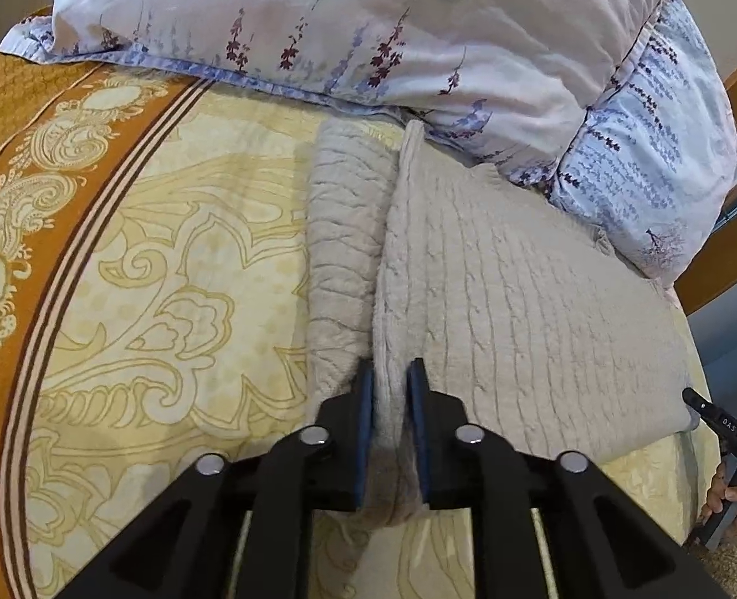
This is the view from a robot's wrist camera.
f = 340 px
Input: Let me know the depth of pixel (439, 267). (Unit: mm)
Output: 160 millimetres
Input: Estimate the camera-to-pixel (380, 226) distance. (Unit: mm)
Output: 159 millimetres
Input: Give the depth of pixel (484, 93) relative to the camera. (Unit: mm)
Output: 217 millimetres
